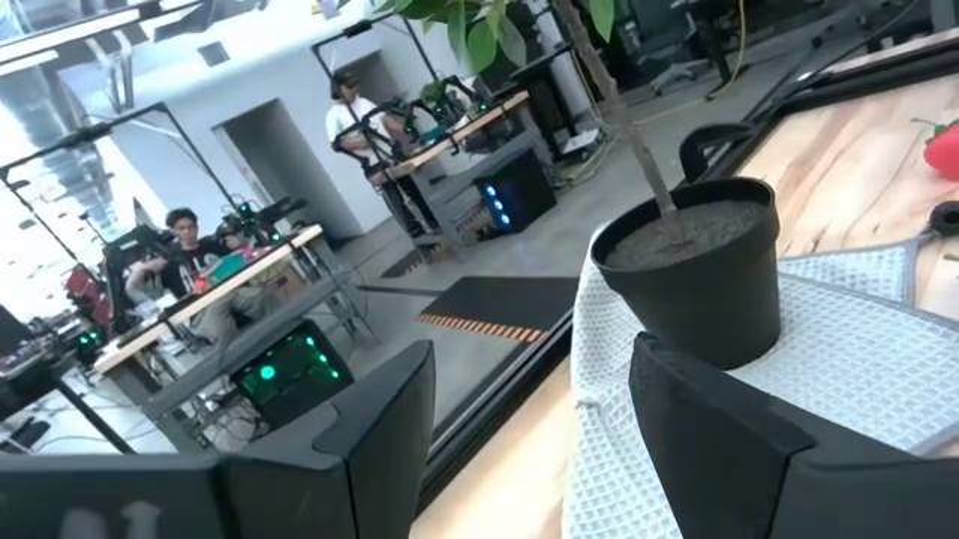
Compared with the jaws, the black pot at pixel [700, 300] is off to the right.
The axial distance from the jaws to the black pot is 7.0 inches.
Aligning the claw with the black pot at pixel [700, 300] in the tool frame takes 4.8 inches to the right and 2.4 inches down.
